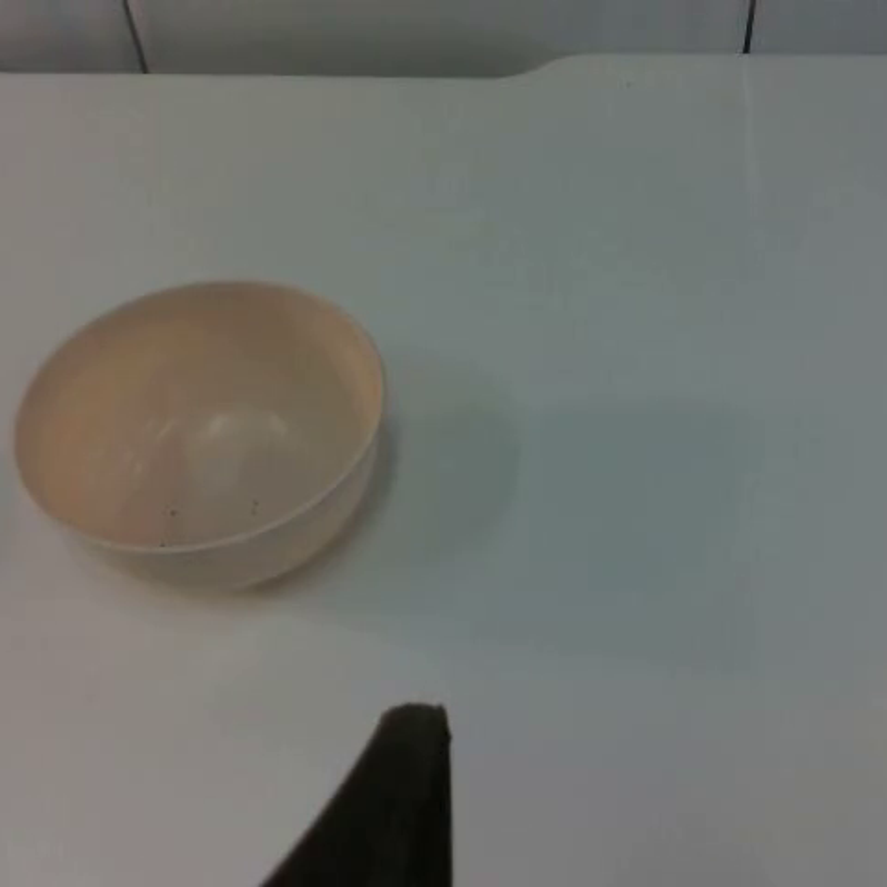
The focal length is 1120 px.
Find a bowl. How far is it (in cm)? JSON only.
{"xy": [202, 431], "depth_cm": 50.7}
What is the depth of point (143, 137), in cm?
68.5
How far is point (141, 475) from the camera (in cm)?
48.8
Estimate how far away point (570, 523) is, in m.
0.48
